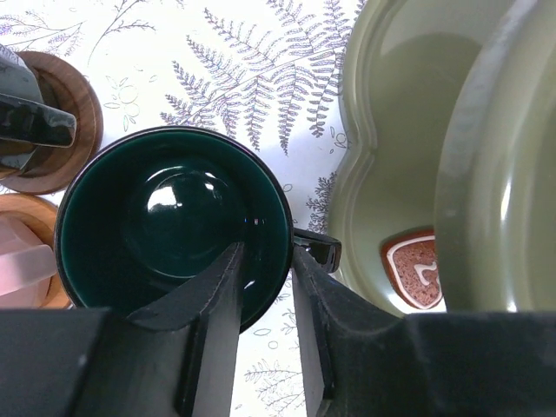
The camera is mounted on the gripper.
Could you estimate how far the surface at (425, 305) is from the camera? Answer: 20.4 cm
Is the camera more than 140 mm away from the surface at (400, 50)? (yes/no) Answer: yes
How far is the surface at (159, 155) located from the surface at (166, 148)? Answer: 0.6 cm
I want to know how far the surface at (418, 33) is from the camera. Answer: 19.6 cm
